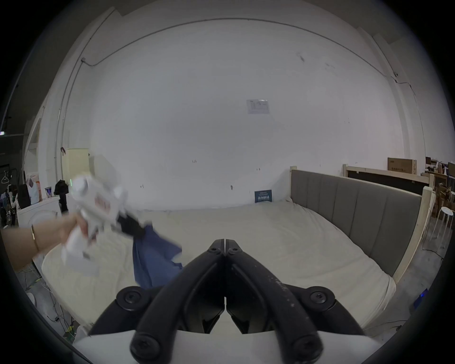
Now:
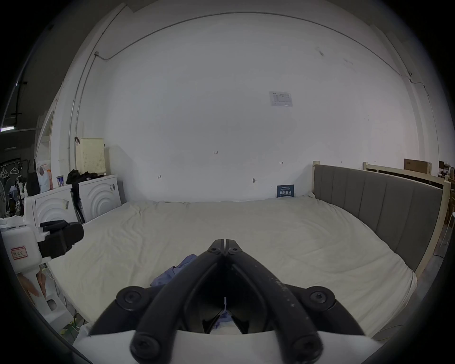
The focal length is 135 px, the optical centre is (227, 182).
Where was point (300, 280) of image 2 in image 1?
hidden
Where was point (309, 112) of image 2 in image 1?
[286, 119]
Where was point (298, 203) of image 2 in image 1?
[274, 208]
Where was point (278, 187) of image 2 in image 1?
[256, 192]
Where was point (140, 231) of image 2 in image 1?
[124, 240]
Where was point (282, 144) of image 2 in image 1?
[259, 151]
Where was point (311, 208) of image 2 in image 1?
[287, 213]
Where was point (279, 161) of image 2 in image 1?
[256, 168]
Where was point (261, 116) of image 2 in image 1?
[238, 124]
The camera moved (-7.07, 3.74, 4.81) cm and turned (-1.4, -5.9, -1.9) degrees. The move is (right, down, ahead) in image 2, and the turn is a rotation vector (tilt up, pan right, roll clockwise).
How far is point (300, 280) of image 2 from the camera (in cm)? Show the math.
Match in image 1: hidden, so can't triangulate
Estimated depth ≈ 31.6 cm
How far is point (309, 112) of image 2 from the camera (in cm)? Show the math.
Match in image 1: (286, 119)
Lens distortion: too large to triangulate
Estimated depth ≈ 107.3 cm
